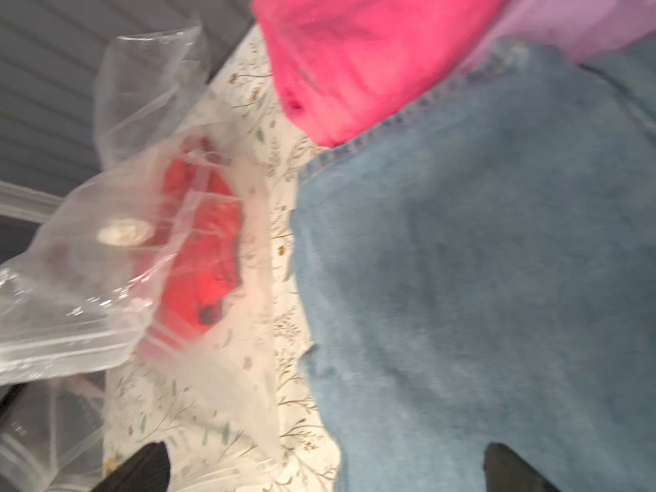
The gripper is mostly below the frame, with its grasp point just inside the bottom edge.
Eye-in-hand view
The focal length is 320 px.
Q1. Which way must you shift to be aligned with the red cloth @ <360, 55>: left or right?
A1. right

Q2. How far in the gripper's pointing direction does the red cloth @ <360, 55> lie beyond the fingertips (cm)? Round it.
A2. 20

